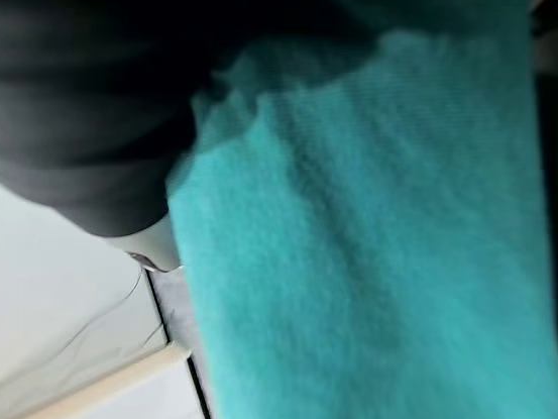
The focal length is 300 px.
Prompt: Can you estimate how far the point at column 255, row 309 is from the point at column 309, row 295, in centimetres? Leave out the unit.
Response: 1.3

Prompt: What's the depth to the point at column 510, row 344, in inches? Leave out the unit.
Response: 2.8

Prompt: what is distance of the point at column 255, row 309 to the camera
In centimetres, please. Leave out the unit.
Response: 7.0

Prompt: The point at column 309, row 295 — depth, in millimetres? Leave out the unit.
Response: 69

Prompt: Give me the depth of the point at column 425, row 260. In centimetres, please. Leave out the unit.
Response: 7.3

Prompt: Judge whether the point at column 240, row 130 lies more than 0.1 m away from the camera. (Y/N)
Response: N

